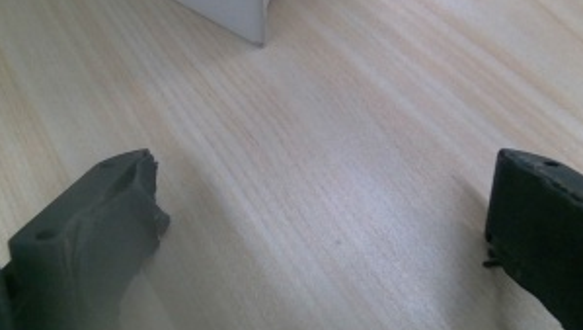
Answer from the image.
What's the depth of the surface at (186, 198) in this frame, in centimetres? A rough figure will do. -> roughly 11cm
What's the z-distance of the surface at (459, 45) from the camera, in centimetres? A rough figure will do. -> roughly 13cm
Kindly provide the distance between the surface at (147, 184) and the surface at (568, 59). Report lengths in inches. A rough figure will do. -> roughly 5in
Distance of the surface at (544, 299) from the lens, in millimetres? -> roughly 77mm
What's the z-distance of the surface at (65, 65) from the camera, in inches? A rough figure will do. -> roughly 5in
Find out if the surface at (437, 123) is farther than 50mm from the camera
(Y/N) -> Y
